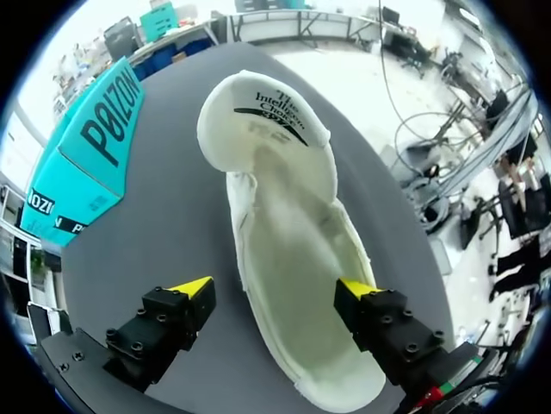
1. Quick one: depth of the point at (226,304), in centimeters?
17.0
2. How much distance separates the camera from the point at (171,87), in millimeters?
339
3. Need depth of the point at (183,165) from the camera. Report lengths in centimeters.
23.6
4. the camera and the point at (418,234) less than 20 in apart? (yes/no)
yes
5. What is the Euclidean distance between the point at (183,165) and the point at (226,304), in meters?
0.198
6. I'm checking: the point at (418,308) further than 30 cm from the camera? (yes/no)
no
